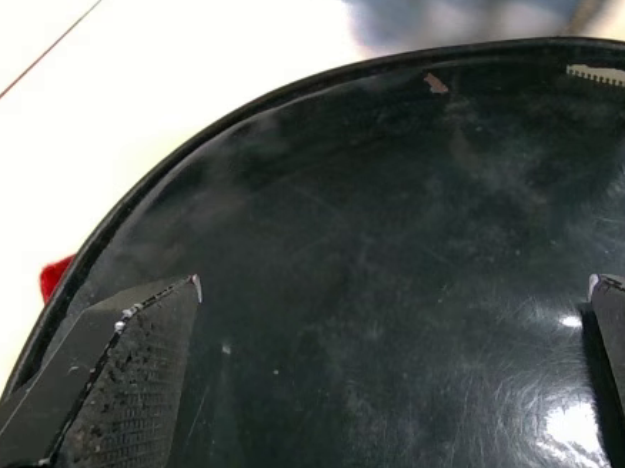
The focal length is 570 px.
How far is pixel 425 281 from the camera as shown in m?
0.116

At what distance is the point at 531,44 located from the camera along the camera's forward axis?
143 mm

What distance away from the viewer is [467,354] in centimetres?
10.3

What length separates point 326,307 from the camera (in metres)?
0.115

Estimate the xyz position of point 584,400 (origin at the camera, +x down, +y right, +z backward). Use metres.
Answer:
(0.028, 0.046, -0.092)

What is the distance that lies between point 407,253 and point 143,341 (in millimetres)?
64

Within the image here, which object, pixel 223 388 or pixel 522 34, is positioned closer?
pixel 223 388

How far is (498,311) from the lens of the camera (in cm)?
10.8

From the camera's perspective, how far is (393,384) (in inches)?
3.94

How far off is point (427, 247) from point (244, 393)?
0.162ft

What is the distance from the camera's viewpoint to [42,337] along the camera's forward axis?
11.4 cm

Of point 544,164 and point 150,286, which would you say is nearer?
point 150,286

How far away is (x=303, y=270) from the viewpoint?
123mm

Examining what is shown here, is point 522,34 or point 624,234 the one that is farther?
point 522,34

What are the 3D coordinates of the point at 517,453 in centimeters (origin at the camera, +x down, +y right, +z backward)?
(3.7, 3.4, -9.1)

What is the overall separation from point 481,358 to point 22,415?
0.245 feet

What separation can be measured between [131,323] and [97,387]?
0.036 ft

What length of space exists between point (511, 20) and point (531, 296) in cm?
9.6

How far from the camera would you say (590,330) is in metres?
0.101

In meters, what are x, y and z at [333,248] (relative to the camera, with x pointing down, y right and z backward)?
(0.003, 0.005, -0.126)

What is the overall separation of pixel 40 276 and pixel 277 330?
76mm
